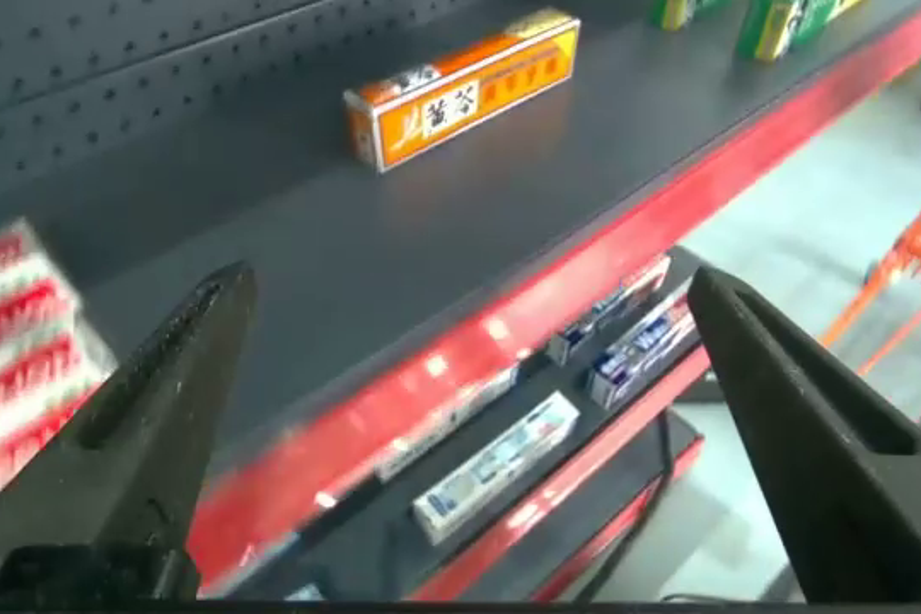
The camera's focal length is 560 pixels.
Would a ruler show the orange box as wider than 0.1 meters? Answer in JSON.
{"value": false}

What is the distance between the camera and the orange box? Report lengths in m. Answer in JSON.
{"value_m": 0.355}

